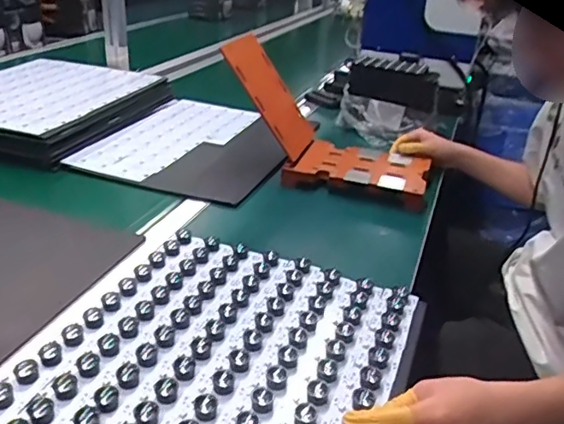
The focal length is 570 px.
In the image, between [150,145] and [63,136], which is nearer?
[63,136]

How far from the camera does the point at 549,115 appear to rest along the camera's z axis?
37.68 inches

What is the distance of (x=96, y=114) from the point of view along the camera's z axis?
43.38 inches

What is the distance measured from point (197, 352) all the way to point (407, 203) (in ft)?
1.624

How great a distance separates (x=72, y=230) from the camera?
2.555 feet

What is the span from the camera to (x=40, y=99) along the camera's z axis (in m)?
1.172

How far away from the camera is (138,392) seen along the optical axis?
552 millimetres

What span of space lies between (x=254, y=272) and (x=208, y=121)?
639 millimetres

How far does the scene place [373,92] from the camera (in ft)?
4.283

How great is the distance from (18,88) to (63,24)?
0.899 m

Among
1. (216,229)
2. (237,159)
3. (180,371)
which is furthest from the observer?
(237,159)

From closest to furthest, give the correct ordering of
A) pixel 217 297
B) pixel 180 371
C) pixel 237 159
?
pixel 180 371
pixel 217 297
pixel 237 159

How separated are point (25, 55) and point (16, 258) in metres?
1.289

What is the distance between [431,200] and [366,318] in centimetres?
39.3

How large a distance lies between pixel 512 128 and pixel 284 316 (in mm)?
1583

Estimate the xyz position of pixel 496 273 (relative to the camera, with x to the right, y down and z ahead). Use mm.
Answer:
(375, 108, 988)

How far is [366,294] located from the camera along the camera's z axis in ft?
2.333

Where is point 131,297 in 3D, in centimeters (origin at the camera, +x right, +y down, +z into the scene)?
(-18.2, 10.3, 68.3)

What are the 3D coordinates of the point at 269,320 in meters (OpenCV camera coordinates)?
(-0.014, 0.124, 0.641)

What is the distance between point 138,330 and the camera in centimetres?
63.0

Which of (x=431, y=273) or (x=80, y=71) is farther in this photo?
(x=80, y=71)

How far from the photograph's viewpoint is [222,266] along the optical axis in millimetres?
740

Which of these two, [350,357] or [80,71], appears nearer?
[350,357]
